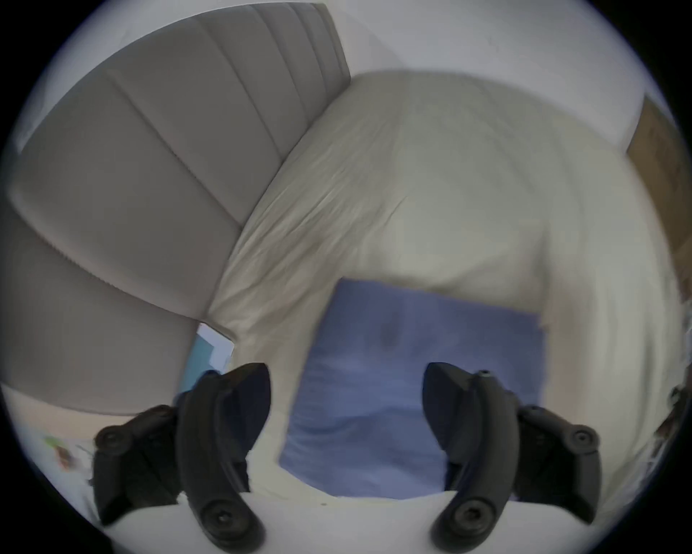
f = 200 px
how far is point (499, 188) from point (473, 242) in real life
12.4 centimeters

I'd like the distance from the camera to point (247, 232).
28.9 centimeters

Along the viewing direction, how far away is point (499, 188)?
23.7 centimeters

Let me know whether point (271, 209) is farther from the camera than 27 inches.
no

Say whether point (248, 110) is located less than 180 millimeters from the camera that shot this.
no

